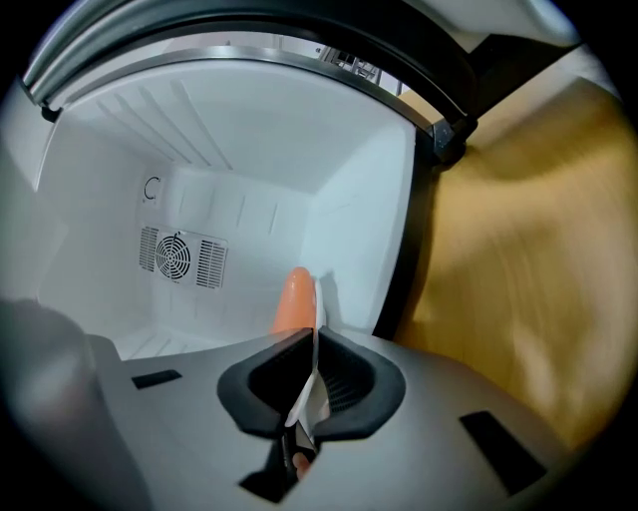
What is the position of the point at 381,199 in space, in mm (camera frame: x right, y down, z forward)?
(41, -35, 89)

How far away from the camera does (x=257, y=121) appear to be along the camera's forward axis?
102mm

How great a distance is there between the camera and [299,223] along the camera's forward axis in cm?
27.7

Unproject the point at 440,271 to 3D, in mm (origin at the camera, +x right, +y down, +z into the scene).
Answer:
(85, 13, 87)

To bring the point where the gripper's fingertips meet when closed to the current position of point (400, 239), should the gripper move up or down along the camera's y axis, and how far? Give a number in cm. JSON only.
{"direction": "up", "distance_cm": 6.1}

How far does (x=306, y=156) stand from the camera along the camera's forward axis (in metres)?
0.153

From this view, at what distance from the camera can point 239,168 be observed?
0.209 m

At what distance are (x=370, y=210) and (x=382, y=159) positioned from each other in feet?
0.122

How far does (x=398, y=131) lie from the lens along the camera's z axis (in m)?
0.078

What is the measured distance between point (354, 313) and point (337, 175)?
0.497ft

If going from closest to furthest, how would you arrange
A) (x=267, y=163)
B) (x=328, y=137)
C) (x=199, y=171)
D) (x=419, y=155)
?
(x=419, y=155)
(x=328, y=137)
(x=267, y=163)
(x=199, y=171)

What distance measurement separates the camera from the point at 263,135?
0.122 m

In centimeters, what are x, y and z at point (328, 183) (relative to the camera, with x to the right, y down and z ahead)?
(1.5, -9.7, 19.7)

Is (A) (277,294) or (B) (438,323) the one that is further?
(A) (277,294)

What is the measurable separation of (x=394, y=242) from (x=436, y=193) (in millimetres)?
67

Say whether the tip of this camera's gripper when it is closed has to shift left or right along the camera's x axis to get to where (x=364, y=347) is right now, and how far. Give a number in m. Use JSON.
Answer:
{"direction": "right", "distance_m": 0.032}

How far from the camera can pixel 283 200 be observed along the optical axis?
266 millimetres

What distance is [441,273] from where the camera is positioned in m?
0.086

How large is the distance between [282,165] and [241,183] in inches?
4.25

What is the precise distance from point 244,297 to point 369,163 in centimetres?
29.1

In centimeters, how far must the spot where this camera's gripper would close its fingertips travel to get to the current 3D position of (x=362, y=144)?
15.3

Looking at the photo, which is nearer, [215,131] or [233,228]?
[215,131]

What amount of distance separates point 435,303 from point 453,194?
80 mm

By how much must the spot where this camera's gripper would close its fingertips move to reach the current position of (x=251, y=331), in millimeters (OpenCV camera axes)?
(-129, 110, 169)

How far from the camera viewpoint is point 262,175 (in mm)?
227

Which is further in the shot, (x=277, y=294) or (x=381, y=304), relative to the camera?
(x=277, y=294)

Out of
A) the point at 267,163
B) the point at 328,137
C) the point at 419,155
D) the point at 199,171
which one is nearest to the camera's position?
the point at 419,155
